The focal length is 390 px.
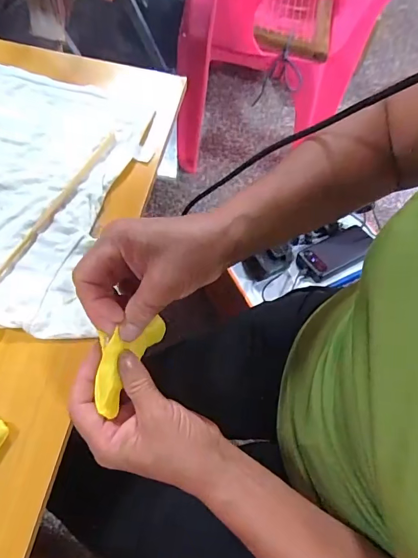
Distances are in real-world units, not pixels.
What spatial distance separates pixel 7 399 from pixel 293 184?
0.304 metres

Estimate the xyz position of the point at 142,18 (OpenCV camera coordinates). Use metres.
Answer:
(-0.181, -0.674, 1.102)

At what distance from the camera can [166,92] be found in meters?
0.531

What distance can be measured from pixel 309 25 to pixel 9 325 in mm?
994

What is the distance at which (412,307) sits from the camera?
0.233 meters

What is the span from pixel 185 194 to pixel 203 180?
0.080 m

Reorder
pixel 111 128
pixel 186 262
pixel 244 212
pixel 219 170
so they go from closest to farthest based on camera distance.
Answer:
pixel 186 262
pixel 244 212
pixel 111 128
pixel 219 170

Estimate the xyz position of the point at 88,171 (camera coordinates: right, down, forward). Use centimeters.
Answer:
(-13.8, -11.7, 44.7)

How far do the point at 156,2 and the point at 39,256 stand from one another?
3.114 ft

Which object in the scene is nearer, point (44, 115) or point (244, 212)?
point (244, 212)

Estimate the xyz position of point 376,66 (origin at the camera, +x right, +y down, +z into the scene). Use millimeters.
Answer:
(526, -663, 1356)

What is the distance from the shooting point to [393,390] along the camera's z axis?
22.4 centimetres

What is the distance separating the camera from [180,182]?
111.4 cm

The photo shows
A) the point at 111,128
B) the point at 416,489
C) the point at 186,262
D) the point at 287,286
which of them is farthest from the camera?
the point at 287,286

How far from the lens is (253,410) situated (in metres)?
0.509

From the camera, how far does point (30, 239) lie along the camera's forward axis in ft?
1.317

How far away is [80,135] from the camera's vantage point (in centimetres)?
47.3

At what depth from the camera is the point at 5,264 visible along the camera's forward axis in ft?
1.266

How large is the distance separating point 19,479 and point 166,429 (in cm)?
15.5

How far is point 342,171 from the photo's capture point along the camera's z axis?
32.8cm

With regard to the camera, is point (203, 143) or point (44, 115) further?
point (203, 143)

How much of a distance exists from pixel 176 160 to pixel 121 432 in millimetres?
944

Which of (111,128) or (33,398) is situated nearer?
(33,398)
